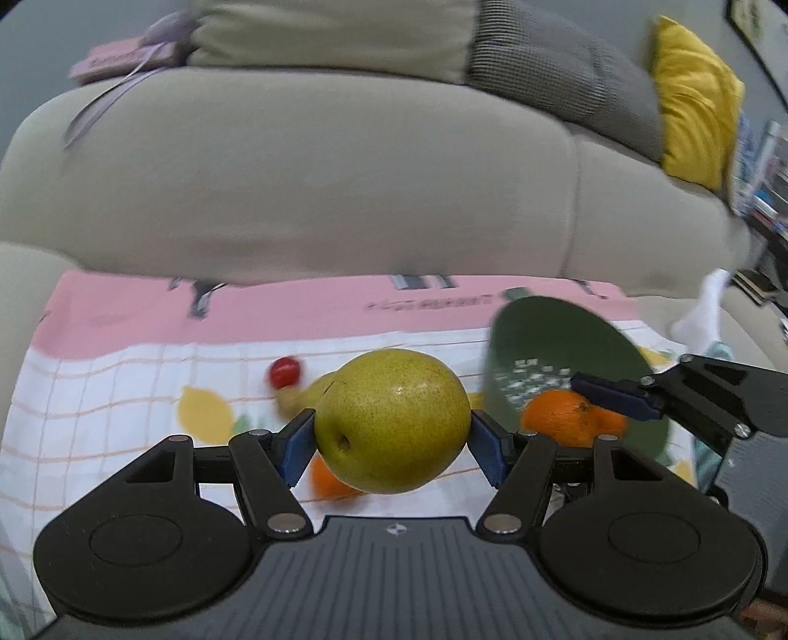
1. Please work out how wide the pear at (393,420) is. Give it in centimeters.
I'd estimate 5.4 centimeters.
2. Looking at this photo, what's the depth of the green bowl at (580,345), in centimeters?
Close to 36.2 centimeters.
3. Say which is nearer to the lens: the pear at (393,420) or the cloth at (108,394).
Should be the pear.
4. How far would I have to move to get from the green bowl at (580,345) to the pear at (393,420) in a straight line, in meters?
~0.322 meters
